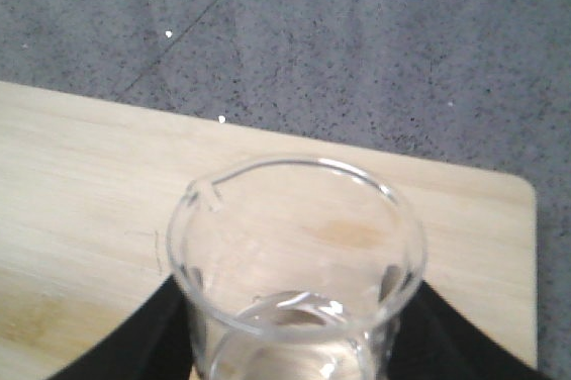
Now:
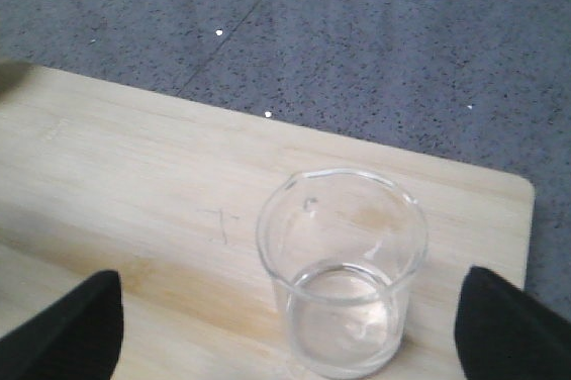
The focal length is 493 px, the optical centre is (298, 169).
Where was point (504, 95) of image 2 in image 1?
[487, 90]
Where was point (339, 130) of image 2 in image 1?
[304, 134]
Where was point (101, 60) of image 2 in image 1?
[31, 66]
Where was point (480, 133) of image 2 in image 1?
[464, 132]
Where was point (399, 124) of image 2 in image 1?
[372, 125]
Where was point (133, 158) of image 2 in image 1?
[53, 172]
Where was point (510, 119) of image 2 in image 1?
[497, 116]
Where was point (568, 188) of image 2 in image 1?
[570, 189]
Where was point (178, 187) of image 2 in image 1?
[106, 205]
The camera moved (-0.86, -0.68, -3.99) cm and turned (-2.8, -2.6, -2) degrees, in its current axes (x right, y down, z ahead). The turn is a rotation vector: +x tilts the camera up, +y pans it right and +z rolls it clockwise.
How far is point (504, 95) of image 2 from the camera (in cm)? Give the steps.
Match in image 1: (487, 90)
Lens distortion: small
With the camera's turn undone = (487, 90) rotated by (2.8, 2.6, 2) degrees = (518, 71)
Parallax in y = 71 - 95 = -24 px
Pixels from centre = 71 - 169 = -98 px
Depth = (focal length * move down - pixels from centre * move ahead) / parallax = (493 * (-0.68) - (-98) * (-3.99)) / (-24) = (-335.24 - 391.02) / (-24) = -726.26 / (-24) = 30.3 cm
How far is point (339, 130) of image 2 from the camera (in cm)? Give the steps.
Match in image 1: (304, 134)
Lens distortion: small
With the camera's turn undone = (304, 134) rotated by (2.8, 2.6, 2) degrees = (328, 110)
Parallax in y = 110 - 130 = -20 px
Pixels from centre = 110 - 169 = -59 px
Depth = (focal length * move down - pixels from centre * move ahead) / parallax = (493 * (-0.68) - (-59) * (-3.99)) / (-20) = (-335.24 - 235.41) / (-20) = -570.65 / (-20) = 28.5 cm
